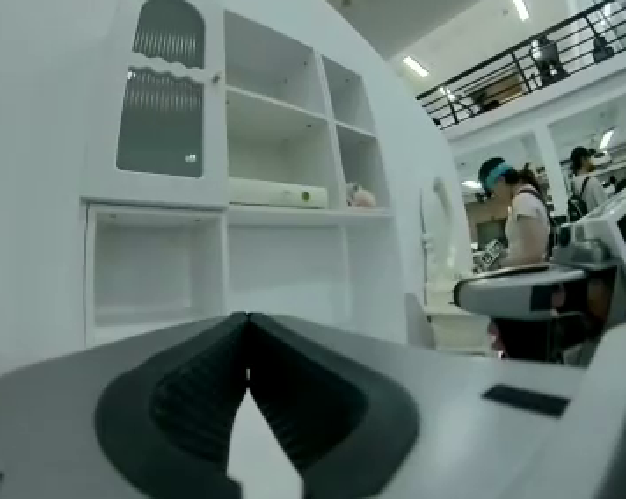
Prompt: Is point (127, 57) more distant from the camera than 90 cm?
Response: Nope.

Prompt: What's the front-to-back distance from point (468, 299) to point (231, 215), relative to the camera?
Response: 38 cm.

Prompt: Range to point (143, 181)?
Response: 41 cm.

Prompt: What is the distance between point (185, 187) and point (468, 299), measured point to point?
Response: 48 cm.

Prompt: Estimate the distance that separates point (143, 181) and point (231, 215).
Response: 23 cm.

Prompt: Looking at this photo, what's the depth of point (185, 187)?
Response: 47 cm.

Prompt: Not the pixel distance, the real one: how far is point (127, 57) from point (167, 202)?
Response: 34 cm.

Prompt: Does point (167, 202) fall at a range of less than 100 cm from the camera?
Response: Yep.

